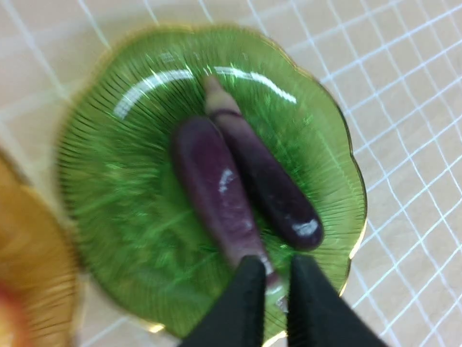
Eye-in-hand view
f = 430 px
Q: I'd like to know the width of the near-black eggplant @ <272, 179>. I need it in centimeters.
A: Somewhere near 2.8cm.
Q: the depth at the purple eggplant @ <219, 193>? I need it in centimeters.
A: The camera is 30.7cm from the purple eggplant @ <219, 193>.
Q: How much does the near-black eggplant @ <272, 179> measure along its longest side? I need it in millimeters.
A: About 152mm.
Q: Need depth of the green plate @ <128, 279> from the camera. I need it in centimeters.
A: About 29.7cm.
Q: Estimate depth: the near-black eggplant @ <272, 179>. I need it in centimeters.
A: I'd say 32.9cm.
